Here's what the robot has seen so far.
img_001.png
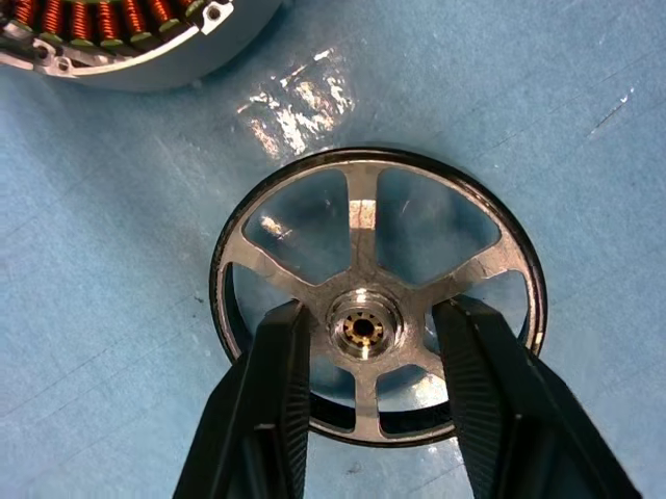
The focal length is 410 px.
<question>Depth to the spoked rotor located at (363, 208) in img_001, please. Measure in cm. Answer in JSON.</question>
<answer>{"result_cm": 8.9}</answer>
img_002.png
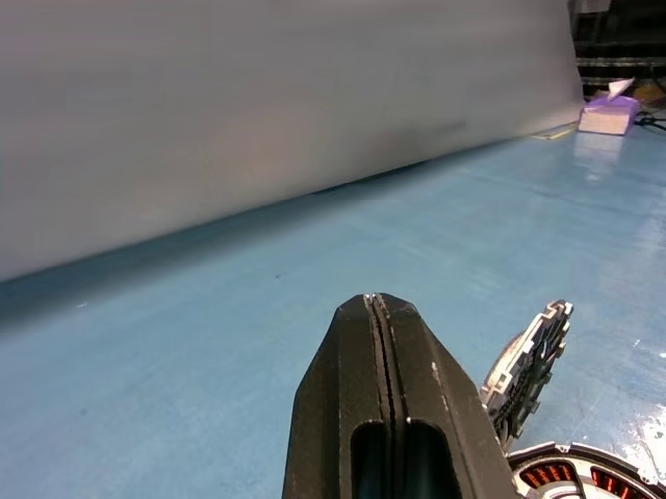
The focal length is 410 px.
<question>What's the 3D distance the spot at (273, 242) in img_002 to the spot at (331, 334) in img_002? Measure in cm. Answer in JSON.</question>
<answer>{"result_cm": 39.6}</answer>
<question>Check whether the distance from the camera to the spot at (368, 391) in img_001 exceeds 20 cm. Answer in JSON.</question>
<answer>{"result": false}</answer>
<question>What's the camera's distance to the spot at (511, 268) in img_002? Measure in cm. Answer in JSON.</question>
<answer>{"result_cm": 40.3}</answer>
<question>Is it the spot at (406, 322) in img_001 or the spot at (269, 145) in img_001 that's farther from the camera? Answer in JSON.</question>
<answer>{"result": "spot at (269, 145) in img_001"}</answer>
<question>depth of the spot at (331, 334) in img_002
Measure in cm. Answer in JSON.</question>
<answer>{"result_cm": 8.2}</answer>
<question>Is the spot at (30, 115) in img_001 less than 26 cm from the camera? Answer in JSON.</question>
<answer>{"result": true}</answer>
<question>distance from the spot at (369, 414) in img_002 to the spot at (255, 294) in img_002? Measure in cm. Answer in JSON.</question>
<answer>{"result_cm": 33.0}</answer>
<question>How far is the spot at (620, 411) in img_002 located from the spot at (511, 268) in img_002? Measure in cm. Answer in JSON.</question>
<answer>{"result_cm": 16.7}</answer>
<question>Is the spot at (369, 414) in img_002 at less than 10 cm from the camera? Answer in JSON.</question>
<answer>{"result": true}</answer>
